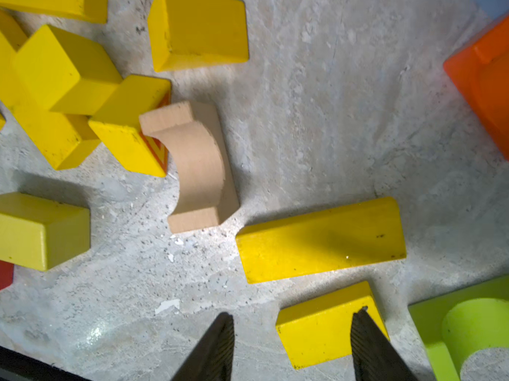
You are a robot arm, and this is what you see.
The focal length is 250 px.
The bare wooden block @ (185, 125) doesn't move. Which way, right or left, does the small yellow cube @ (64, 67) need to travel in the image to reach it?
right
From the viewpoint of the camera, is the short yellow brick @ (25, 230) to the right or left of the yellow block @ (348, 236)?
left
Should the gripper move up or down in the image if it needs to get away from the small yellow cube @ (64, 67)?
down
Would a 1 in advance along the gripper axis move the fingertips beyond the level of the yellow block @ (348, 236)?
no
